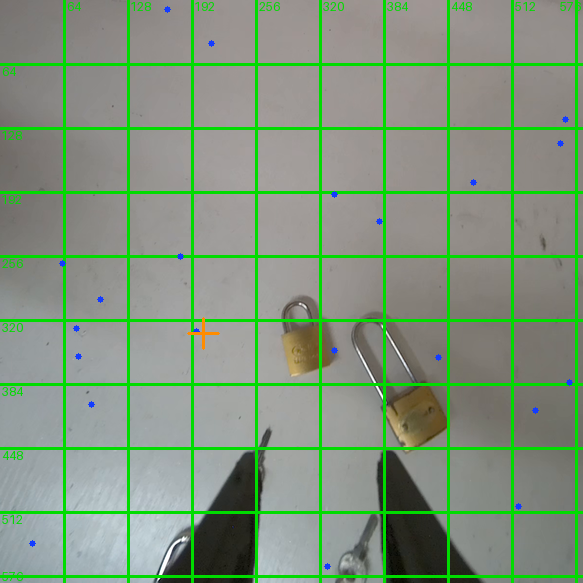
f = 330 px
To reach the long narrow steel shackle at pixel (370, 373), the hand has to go right.
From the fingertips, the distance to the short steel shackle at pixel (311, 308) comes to 12 cm.
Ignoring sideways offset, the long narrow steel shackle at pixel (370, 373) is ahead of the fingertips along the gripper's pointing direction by 9 cm.
